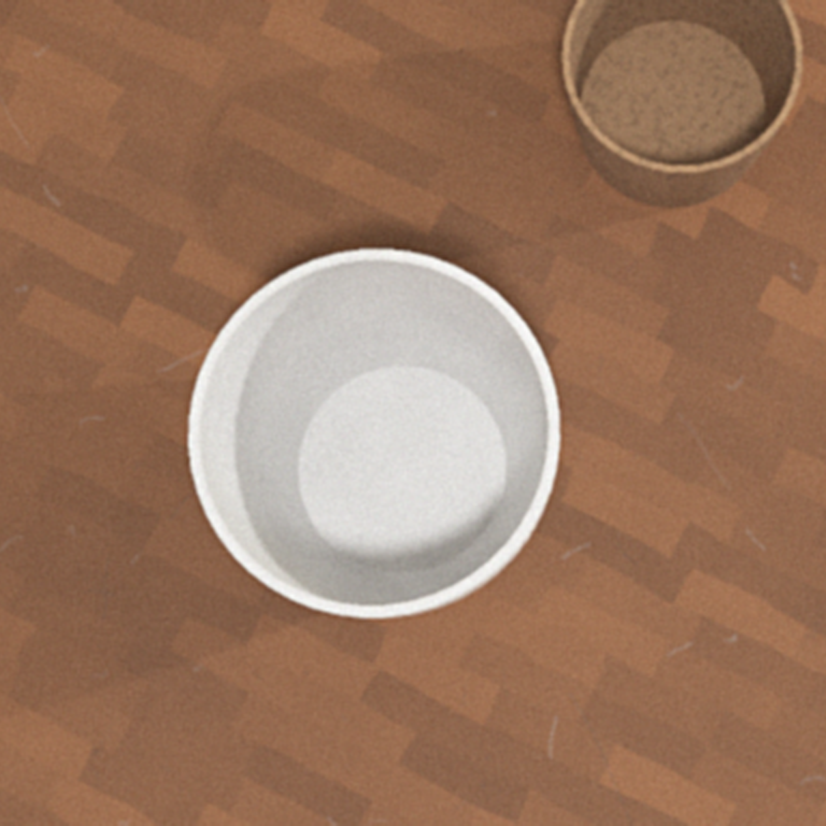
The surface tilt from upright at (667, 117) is 90°.
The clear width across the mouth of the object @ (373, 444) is 6.8 cm.
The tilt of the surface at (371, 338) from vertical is 17°.
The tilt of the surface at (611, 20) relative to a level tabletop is 84°.
